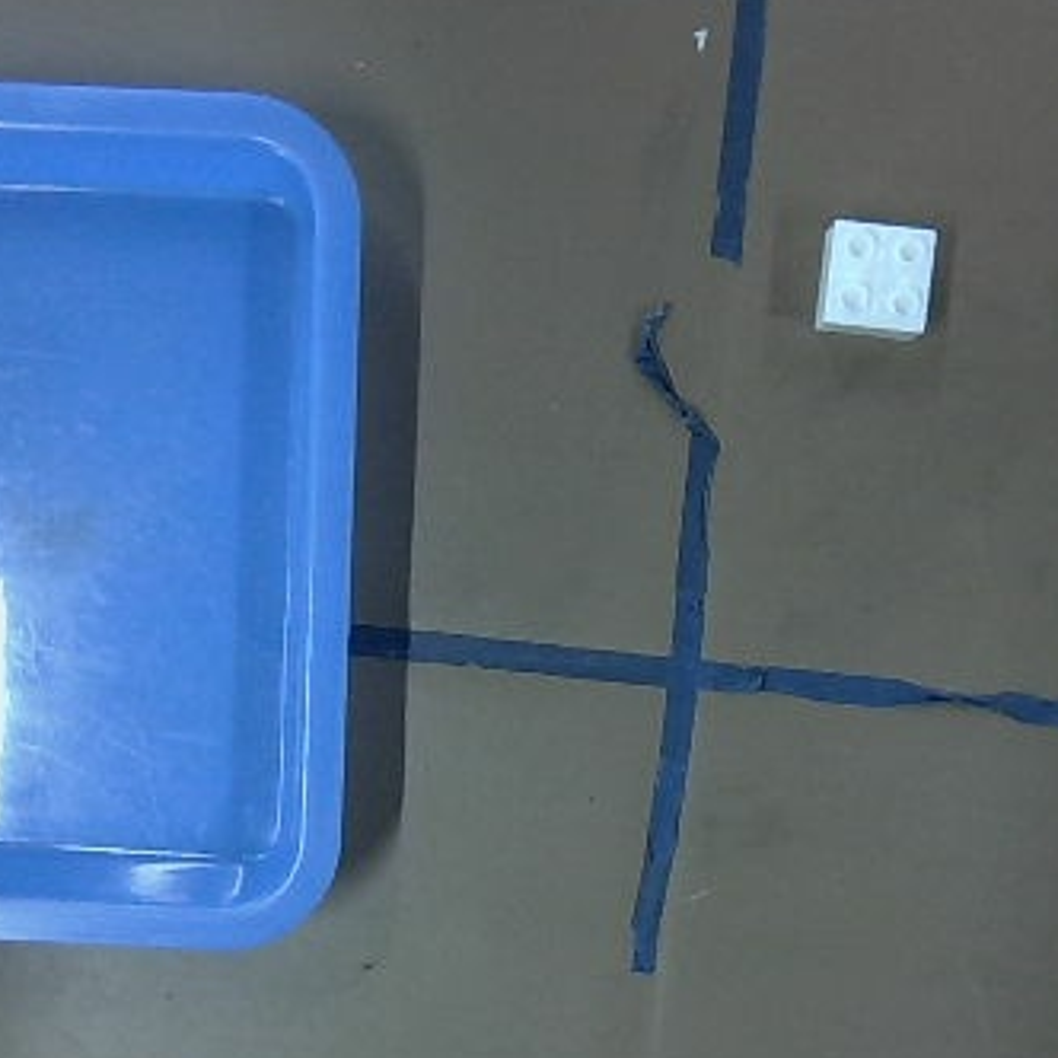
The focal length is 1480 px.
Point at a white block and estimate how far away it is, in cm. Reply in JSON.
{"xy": [877, 262], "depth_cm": 45.9}
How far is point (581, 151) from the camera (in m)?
0.475
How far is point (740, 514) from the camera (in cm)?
48.4
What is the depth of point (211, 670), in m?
0.488
